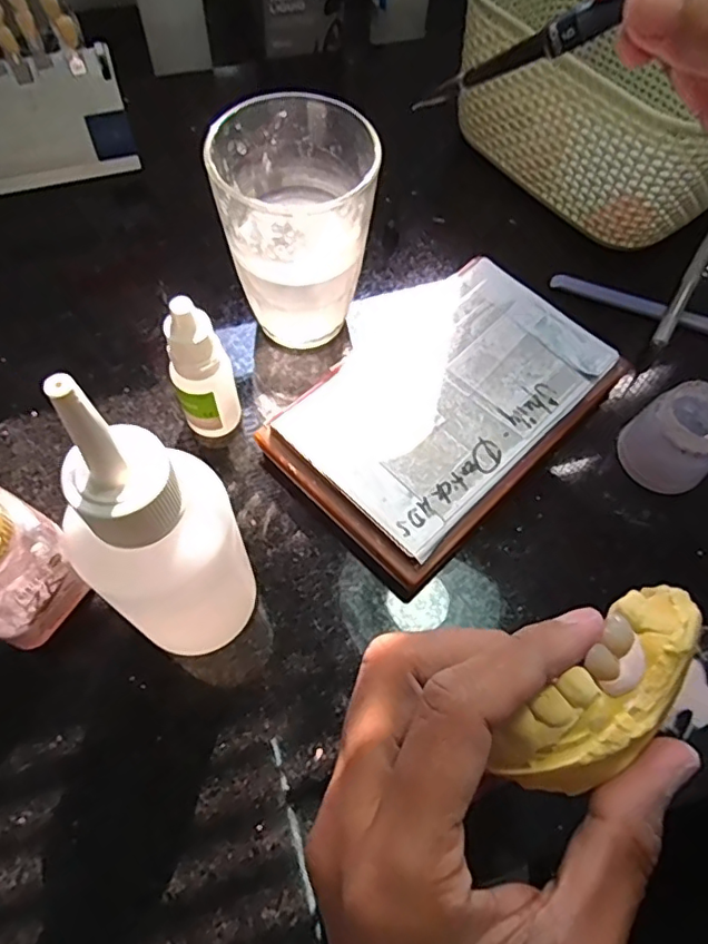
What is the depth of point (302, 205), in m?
0.252
